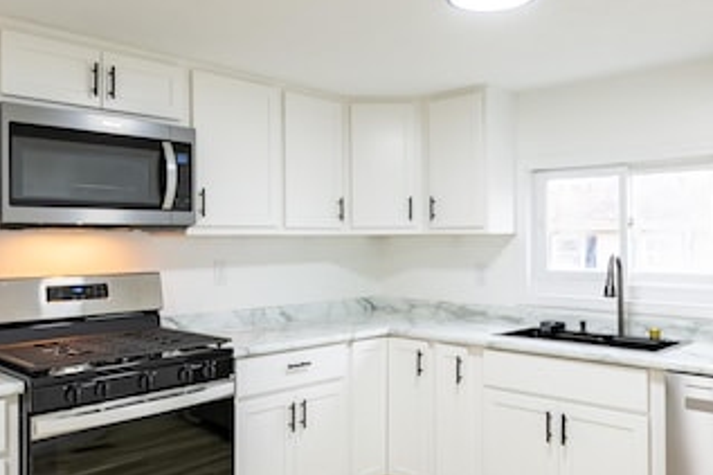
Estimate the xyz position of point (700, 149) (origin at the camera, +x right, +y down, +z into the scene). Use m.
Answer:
(1.60, -0.41, 3.12)

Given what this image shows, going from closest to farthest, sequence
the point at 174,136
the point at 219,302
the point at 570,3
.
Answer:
the point at 570,3 < the point at 174,136 < the point at 219,302

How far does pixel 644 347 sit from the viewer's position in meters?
3.08

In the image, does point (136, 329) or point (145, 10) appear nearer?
point (145, 10)

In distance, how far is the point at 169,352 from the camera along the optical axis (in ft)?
8.29

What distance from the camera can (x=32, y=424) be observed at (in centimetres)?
216

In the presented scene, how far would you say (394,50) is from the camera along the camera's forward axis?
9.76 feet

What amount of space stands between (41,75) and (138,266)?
983mm

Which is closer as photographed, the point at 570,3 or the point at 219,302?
the point at 570,3

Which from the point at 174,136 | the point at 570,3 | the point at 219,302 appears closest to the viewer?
the point at 570,3

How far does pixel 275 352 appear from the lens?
9.97 feet

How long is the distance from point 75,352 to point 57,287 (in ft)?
1.37

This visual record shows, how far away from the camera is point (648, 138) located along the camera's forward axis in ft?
10.8

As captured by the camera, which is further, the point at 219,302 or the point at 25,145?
the point at 219,302

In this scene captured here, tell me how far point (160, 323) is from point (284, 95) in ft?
4.35

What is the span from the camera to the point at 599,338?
326 cm

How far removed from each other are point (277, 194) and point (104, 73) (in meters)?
1.05

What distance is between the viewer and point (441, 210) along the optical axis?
379cm

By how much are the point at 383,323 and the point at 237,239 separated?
969 mm

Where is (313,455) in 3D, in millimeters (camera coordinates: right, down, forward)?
(-207, 1051, 3198)

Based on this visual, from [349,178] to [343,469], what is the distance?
158 centimetres

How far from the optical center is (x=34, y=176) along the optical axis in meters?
2.47

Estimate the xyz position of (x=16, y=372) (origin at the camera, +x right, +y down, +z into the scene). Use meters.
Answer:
(-1.15, 0.46, 2.26)
